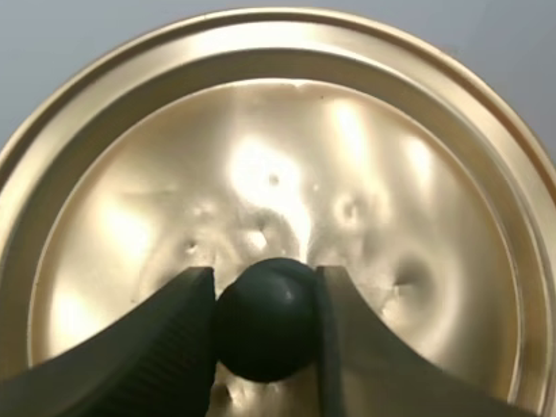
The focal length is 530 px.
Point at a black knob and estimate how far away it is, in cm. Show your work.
Location: (268, 321)
Opposite edges: (266, 260), (266, 382)
Size in the image = 382 - 260 = 122 px
Real size ~ 2.7 cm
Depth = focal length * real size / size in the image = 530 * 2.7 / 122 = 11.7 cm
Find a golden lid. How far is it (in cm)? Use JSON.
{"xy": [287, 160], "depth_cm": 15.1}
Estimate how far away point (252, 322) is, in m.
0.12
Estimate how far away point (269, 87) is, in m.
0.16
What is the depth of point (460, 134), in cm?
14.6
